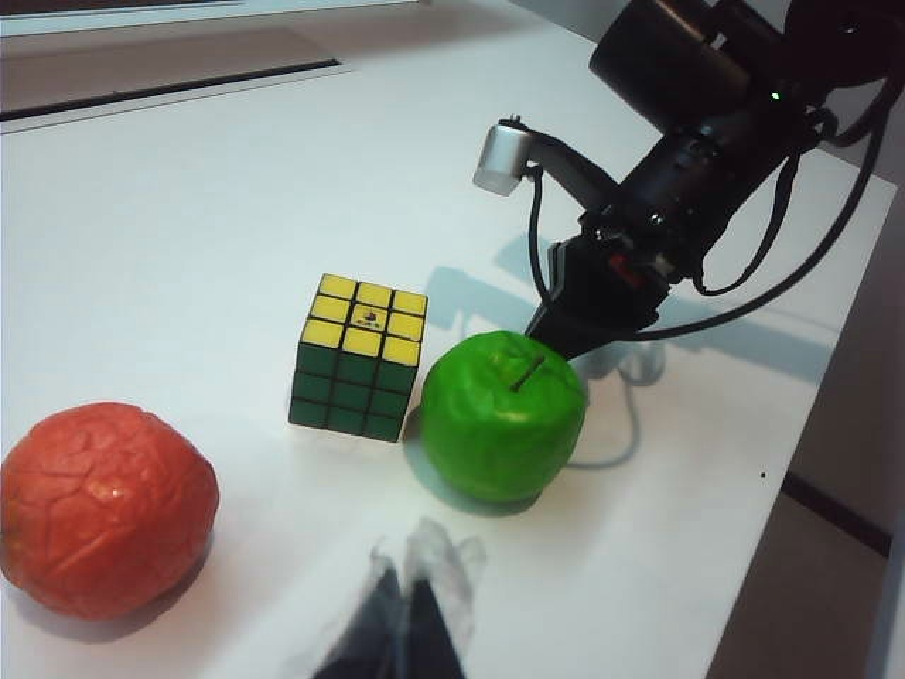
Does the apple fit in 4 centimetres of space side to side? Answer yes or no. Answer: No.
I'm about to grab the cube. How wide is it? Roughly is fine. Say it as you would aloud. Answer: Six centimetres.
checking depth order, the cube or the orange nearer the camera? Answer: The orange.
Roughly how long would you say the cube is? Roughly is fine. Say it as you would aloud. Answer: Eight centimetres.
